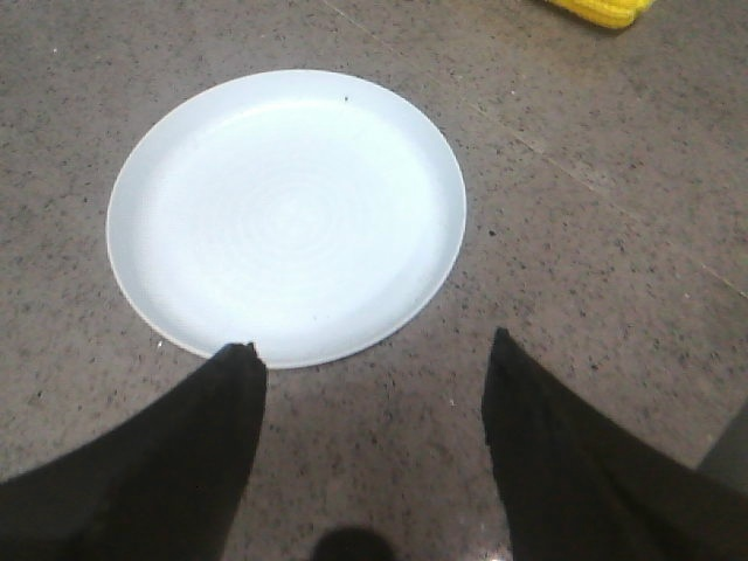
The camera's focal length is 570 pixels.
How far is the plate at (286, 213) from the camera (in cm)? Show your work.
Real size ≈ 18.1 cm
Edge pixels: (113, 189), (460, 244)
Size in the image = √((460 - 113)² + (244 - 189)²) = 351 px
Distance = focal length × real size / size in the image = 570 × 18.1 / 351 = 29.4 cm
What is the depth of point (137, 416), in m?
0.086
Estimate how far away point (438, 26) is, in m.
0.389
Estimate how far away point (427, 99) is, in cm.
35.7
